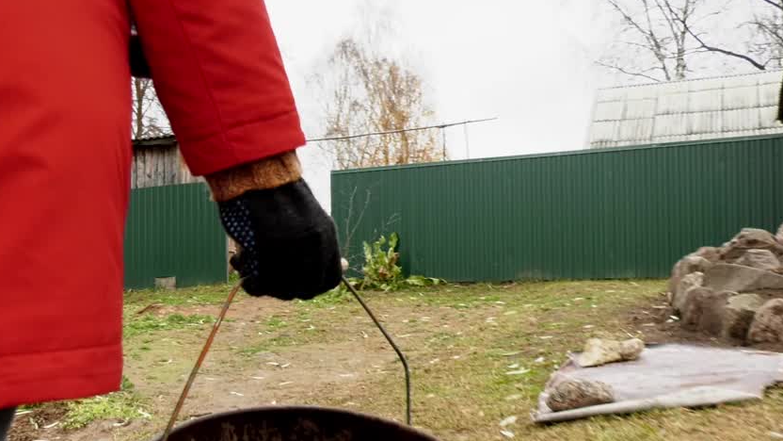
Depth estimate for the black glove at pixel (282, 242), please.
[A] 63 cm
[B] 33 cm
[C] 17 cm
A
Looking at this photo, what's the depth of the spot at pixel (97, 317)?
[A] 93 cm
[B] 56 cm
B
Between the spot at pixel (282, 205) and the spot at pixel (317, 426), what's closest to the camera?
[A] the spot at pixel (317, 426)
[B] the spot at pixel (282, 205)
B
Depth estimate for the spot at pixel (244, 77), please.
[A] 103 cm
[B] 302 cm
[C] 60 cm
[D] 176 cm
C
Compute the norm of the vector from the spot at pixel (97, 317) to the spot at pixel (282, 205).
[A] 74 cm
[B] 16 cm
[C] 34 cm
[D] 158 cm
B
